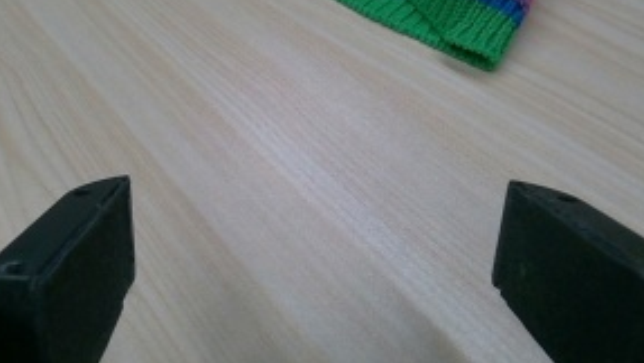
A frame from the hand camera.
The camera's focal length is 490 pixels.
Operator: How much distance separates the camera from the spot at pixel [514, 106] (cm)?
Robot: Roughly 16.8 centimetres
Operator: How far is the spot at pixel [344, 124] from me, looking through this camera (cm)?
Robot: Roughly 16.6 centimetres
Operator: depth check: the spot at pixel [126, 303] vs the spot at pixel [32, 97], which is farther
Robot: The spot at pixel [32, 97]
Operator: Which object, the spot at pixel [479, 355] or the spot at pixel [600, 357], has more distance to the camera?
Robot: The spot at pixel [479, 355]
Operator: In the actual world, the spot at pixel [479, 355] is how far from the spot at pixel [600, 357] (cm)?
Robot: Roughly 5.1 centimetres
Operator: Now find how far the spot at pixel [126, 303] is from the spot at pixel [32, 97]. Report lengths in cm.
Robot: Roughly 10.1 centimetres
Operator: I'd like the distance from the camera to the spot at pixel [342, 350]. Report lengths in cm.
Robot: Roughly 12.5 centimetres
